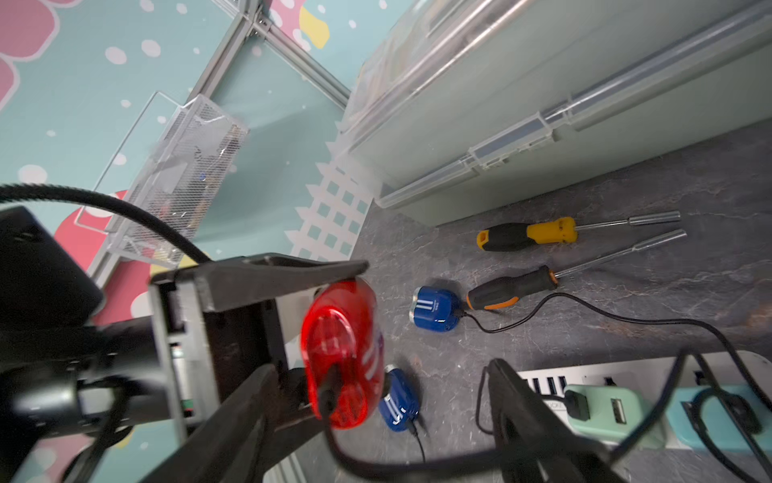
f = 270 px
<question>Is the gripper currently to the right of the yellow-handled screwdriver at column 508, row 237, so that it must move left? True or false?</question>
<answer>False.</answer>
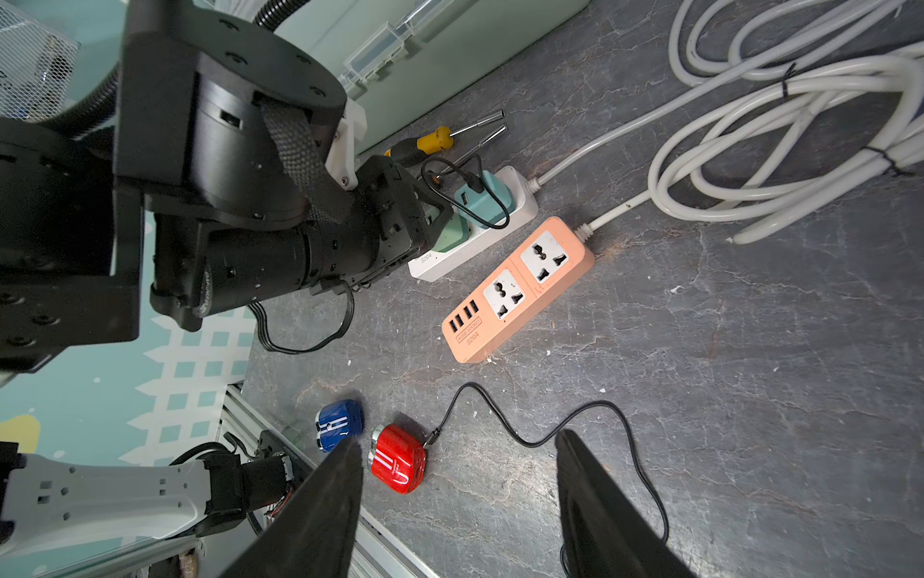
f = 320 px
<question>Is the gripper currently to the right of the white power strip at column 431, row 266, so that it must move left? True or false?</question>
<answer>True.</answer>
